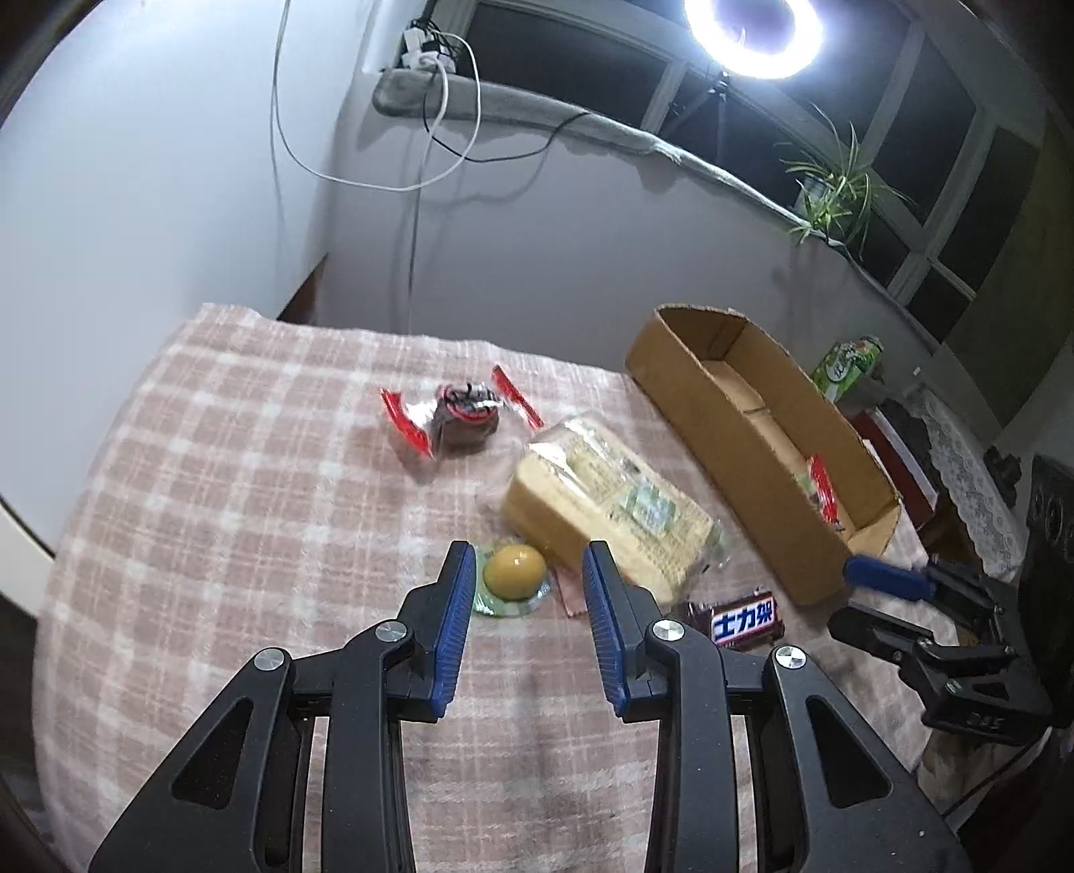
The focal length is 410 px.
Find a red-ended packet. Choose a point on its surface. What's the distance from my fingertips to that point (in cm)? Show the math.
Where the fingertips would meet: at (528, 554), depth ≈ 13.1 cm
Red-ended packet: at (460, 416), depth ≈ 21.7 cm
Forward = object depth - fingertip depth = 21.7 - 13.1 = 8.6 cm
Right of the fingertips ≈ -3.6 cm
Down from the fingertips ≈ -5.1 cm
Straight-line distance = √(forward² + right² + down²) = √(8.6² + (-3.6)² + (-5.1)²) = 10.6 cm
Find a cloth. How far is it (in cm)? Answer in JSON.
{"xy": [252, 508], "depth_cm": 16.9}
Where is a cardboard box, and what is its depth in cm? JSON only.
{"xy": [751, 452], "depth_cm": 24.3}
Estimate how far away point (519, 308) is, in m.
0.702
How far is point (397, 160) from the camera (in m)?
0.484
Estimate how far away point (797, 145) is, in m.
0.515
